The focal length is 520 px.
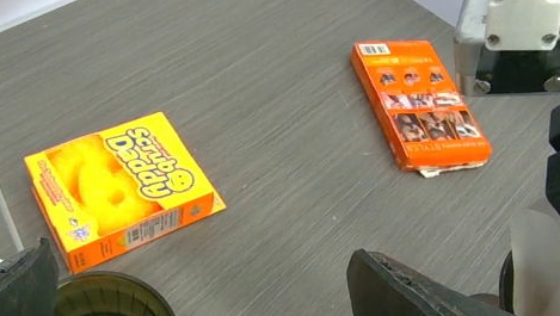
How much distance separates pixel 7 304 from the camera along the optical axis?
104 millimetres

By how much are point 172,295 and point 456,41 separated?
0.324m

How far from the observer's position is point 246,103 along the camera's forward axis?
57.5cm

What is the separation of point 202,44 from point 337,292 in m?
0.335

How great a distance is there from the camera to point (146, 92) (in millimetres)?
553

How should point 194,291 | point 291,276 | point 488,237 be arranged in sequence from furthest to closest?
point 488,237 > point 291,276 > point 194,291

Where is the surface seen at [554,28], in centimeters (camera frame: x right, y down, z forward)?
(7.5, -3.5, 15.5)

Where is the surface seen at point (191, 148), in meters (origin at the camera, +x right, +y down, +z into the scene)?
(-0.090, -0.009, 0.520)

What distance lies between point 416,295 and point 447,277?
414 mm

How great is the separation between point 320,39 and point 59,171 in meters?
0.378

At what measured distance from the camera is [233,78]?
59.6 centimetres

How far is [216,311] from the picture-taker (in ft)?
1.373

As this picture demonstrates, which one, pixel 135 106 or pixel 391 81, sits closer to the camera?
pixel 135 106

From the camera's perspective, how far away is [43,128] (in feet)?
1.625

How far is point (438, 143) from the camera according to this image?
0.563 meters

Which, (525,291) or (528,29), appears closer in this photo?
(528,29)

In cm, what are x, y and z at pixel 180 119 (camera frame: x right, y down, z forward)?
(-10.5, -4.0, 54.0)

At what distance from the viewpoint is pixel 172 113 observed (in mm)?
542

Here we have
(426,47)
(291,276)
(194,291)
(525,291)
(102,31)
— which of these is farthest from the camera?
(426,47)

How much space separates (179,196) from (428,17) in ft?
1.571

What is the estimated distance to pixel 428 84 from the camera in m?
0.620

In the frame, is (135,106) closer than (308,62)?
Yes

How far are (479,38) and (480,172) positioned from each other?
0.451m
